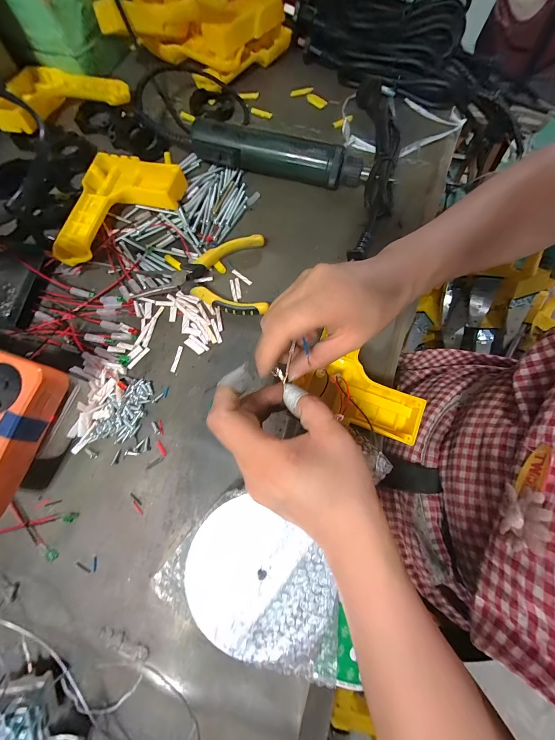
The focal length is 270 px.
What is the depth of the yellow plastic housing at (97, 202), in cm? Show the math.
Edge pixels: (123, 155), (72, 266)
Actual size parallel to the image plane ≈ 14.4 cm
Apparent size = √((123 − 72)² + (266 − 155)²) = 122 px
Depth = focal length × actual size ÷ apparent size = 270 × 14.4 ÷ 122 = 31.9 cm
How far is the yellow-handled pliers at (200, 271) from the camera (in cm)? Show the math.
Edge pixels: (131, 299), (266, 240)
Actual size parallel to the image plane ≈ 16.3 cm
Apparent size = √((266 − 131)² + (299 − 240)²) = 147 px
Depth = focal length × actual size ÷ apparent size = 270 × 16.3 ÷ 147 = 29.9 cm
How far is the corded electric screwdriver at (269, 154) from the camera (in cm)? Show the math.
Edge pixels: (190, 137), (367, 174)
Actual size parallel to the image plane ≈ 22.5 cm
Apparent size = √((367 − 190)² + (174 − 137)²) = 181 px
Depth = focal length × actual size ÷ apparent size = 270 × 22.5 ÷ 181 = 33.6 cm
